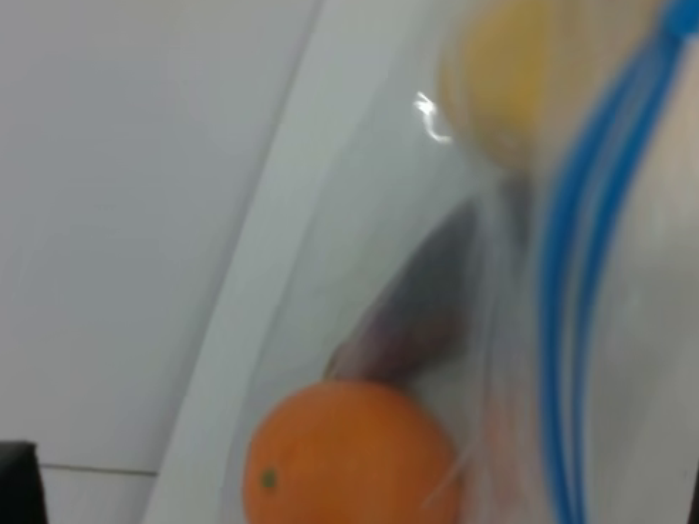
In this picture, how far from the camera is point 270,111 (m)? 0.421 m
How far is point 23,4 from where the picture was taken (m)? 0.402 m
Find out if point 161,189 is farther than 0.31 m from the camera yes
Which is farther away in this picture, point 222,100 or point 667,9? point 222,100
So how far is point 667,9 from point 161,189 (m)? 0.280 m
